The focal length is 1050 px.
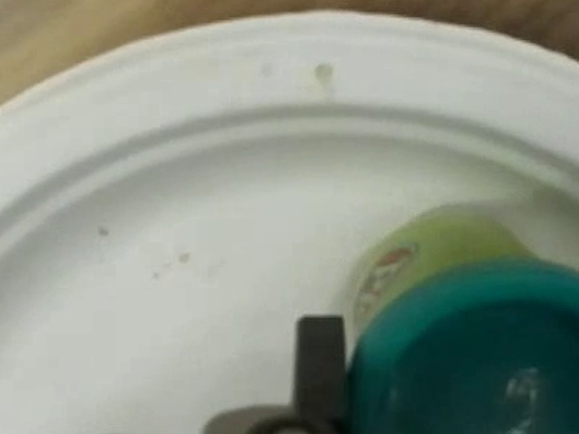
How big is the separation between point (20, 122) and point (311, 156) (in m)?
0.052

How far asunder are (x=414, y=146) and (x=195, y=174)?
4.0 cm

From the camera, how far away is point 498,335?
6.05 inches

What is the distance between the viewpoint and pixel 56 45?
7.72 inches

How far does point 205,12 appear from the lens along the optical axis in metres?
0.194

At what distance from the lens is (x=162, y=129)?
181 millimetres

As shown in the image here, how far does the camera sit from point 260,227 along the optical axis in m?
0.204

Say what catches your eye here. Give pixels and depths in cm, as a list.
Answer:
- teal lid (516,417): 15.5 cm
- white plate (70,344): 21.3 cm

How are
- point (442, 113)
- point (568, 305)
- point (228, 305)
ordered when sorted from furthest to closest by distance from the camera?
1. point (228, 305)
2. point (442, 113)
3. point (568, 305)

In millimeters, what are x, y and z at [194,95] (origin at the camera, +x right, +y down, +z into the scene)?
(-16, -21, 179)

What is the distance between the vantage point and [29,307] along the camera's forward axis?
0.207 meters

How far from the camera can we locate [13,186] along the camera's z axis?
0.602 feet

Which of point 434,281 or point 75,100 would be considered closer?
point 434,281

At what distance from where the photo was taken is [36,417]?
0.716 feet

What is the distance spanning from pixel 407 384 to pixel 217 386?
0.231 feet

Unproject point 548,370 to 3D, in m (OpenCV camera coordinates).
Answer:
(0.038, 0.023, 0.154)

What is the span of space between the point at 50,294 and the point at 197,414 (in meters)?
0.039

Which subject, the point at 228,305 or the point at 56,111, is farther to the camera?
the point at 228,305
